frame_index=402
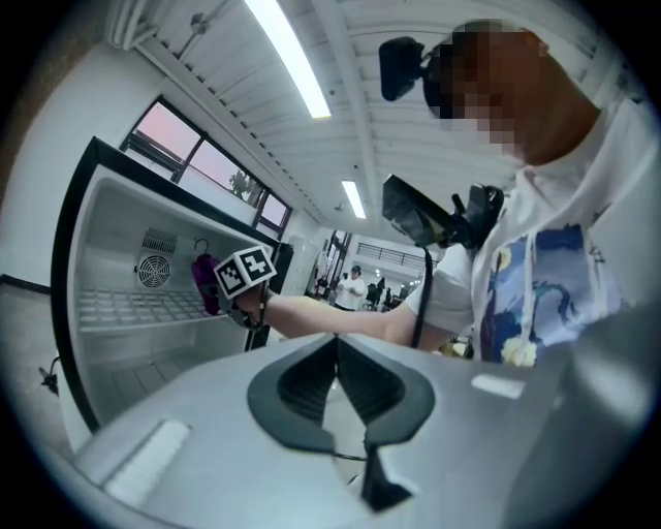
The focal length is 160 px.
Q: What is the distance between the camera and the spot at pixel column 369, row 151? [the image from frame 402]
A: 137 centimeters
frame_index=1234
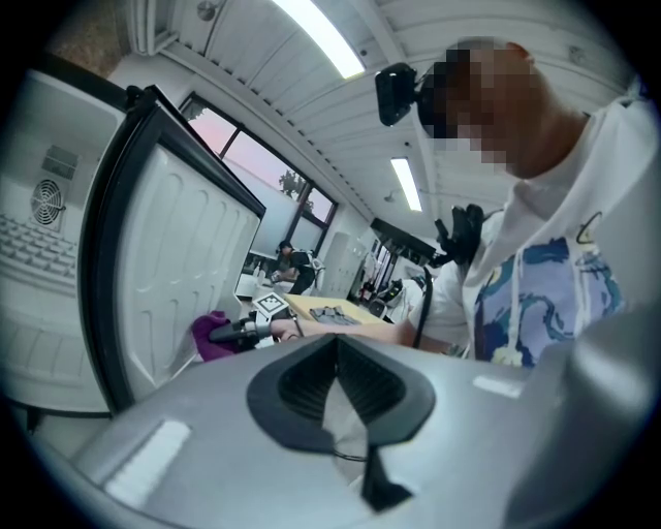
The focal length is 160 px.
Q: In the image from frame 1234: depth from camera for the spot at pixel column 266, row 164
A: 207 centimeters
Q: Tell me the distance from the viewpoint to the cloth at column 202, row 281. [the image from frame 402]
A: 30 centimeters
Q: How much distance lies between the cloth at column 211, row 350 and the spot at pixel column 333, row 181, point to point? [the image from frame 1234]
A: 282 centimeters
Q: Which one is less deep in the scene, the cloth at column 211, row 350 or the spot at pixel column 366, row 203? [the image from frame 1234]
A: the cloth at column 211, row 350
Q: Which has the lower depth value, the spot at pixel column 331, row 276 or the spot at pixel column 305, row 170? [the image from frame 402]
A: the spot at pixel column 305, row 170
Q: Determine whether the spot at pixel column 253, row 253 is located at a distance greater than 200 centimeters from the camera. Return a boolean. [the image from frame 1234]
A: true
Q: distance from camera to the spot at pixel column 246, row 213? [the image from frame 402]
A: 254 centimeters
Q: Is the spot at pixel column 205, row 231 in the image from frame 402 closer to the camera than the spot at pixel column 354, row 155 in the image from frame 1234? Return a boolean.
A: true
